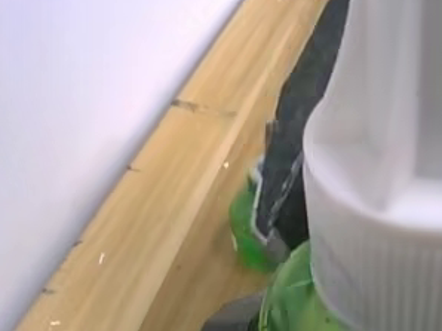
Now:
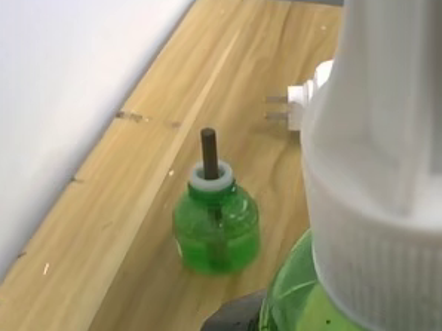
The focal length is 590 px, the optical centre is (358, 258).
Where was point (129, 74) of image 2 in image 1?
[185, 63]
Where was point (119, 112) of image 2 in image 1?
[175, 100]
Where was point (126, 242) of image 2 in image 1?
[181, 234]
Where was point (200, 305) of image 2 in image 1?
hidden
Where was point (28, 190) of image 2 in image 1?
[86, 178]
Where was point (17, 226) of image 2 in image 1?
[74, 214]
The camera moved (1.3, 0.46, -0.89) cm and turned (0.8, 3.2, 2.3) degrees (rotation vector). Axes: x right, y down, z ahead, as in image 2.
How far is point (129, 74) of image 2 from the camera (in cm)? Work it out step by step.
Same point in image 1: (185, 63)
Lens distortion: small
Corrected for the turn = (185, 63) rotated by (-0.8, -3.2, -2.3) degrees = (142, 76)
Parallax in x = 142 - 129 = 13 px
Pixels from centre = 142 - 358 = -216 px
Depth = (focal length * move right - pixels from centre * move ahead) / parallax = (590 * 1.3 - (-216) * (-0.89)) / 13 = (767 - 192.24) / 13 = 574.76 / 13 = 44.2 cm
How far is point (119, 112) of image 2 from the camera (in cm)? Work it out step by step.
Same point in image 1: (175, 100)
Lens distortion: small
Corrected for the turn = (175, 100) rotated by (-0.8, -3.2, -2.3) degrees = (133, 114)
Parallax in x = 133 - 119 = 14 px
Pixels from centre = 133 - 358 = -225 px
Depth = (focal length * move right - pixels from centre * move ahead) / parallax = (590 * 1.3 - (-225) * (-0.89)) / 14 = (767 - 200.25) / 14 = 566.75 / 14 = 40.5 cm
